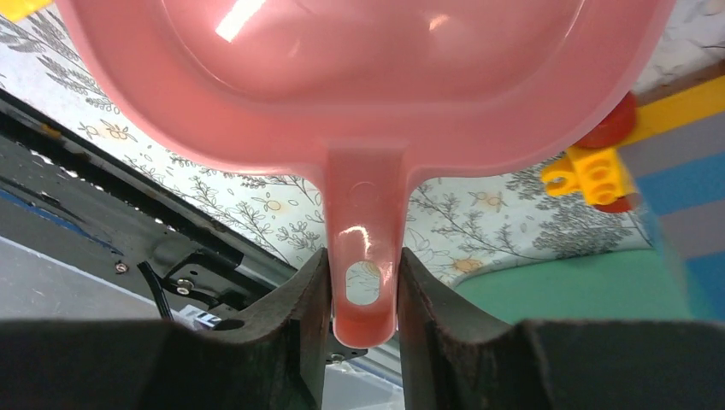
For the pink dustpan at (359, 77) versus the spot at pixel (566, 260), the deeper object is the spot at pixel (566, 260).
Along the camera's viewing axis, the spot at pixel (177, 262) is 293 mm out.
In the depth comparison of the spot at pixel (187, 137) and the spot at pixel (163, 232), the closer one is the spot at pixel (187, 137).
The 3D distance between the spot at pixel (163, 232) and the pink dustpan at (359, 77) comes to 220 mm.
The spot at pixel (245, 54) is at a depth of 112 mm.
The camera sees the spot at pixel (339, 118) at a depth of 113 mm.
